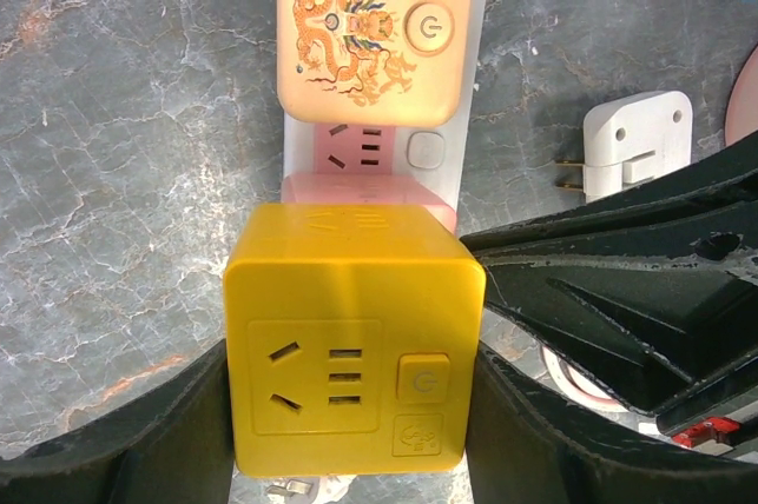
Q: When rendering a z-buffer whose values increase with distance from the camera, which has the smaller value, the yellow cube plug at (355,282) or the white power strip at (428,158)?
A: the yellow cube plug
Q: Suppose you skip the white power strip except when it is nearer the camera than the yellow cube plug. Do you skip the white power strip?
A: yes
